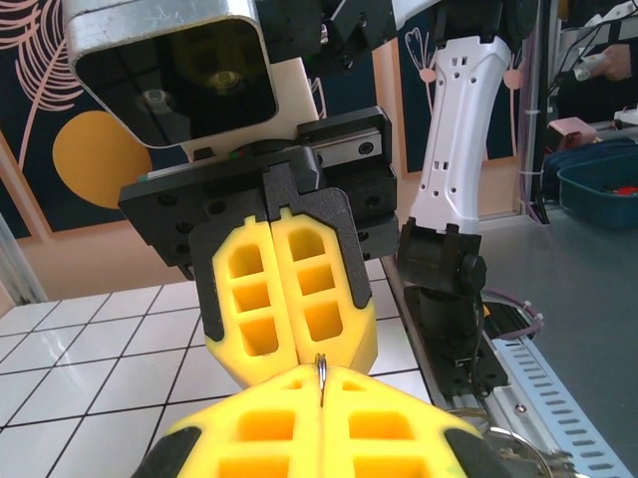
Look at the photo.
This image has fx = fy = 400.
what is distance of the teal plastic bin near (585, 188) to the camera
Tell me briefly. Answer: Close to 0.651 meters.
